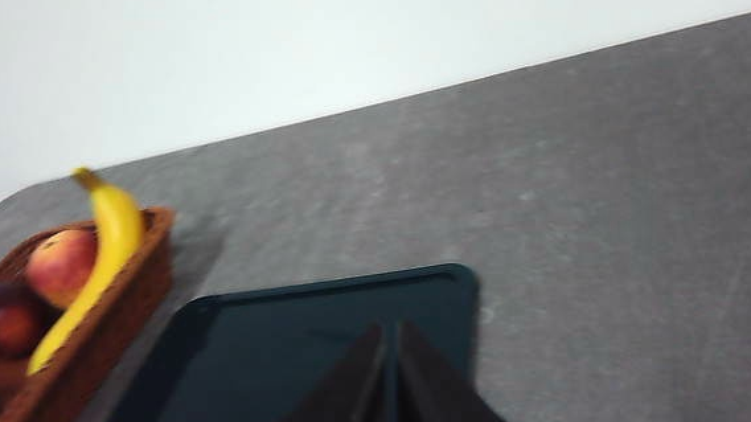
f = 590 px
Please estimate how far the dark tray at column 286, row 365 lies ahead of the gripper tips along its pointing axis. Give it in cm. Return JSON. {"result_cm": 25.6}
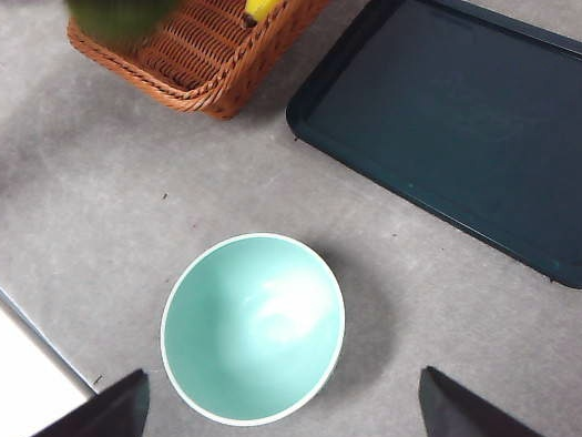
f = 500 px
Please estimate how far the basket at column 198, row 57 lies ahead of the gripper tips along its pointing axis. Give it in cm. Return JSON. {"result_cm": 39.4}
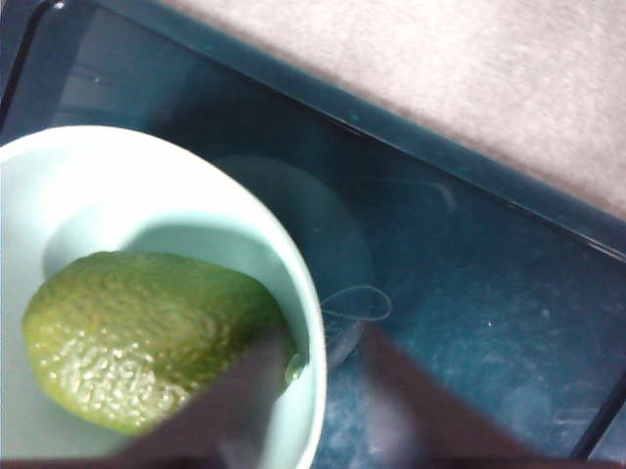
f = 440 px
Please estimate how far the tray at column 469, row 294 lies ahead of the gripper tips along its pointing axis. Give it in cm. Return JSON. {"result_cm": 2.8}
